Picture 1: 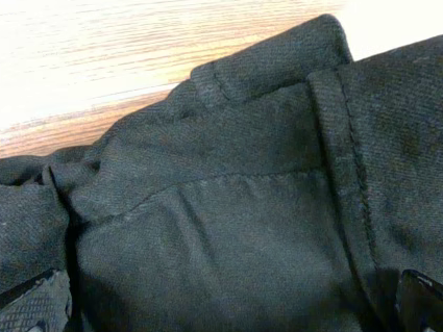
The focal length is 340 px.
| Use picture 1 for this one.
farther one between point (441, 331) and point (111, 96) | point (111, 96) |
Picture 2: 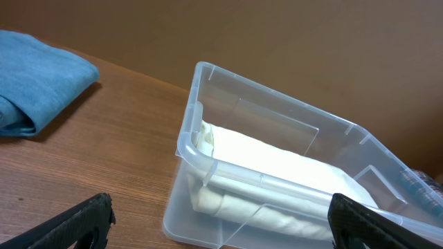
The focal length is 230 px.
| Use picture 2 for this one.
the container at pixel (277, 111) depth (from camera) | 0.451 metres |
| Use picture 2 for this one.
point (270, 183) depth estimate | 0.191 metres |
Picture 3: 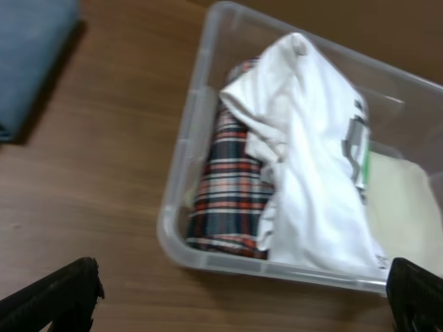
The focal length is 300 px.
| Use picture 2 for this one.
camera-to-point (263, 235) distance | 0.249 metres |
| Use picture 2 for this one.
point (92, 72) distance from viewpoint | 0.416 metres |
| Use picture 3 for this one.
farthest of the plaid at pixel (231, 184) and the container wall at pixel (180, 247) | the plaid |
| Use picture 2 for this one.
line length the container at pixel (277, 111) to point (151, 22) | 0.350 metres |
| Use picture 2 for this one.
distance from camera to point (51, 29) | 0.511 metres |
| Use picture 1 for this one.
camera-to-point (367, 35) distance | 0.194 metres |
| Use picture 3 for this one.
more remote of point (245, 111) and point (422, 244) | point (422, 244) |
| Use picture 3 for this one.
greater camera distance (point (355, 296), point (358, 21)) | point (358, 21) |
